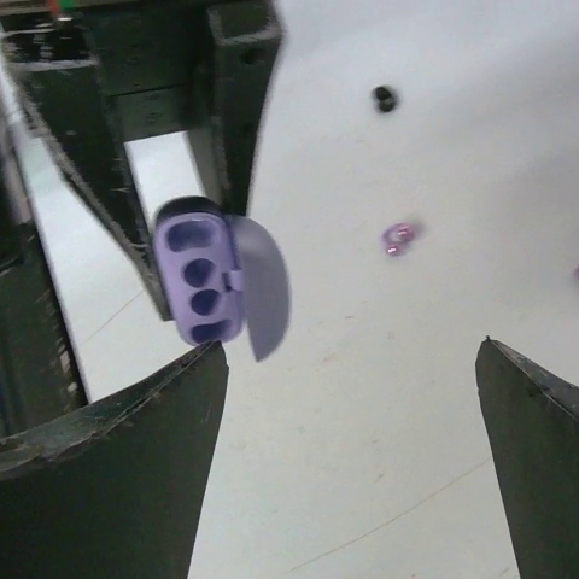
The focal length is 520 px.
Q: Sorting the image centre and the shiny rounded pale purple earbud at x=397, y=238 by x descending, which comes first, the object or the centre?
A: the object
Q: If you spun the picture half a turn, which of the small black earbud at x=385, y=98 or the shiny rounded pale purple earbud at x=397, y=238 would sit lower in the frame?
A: the small black earbud
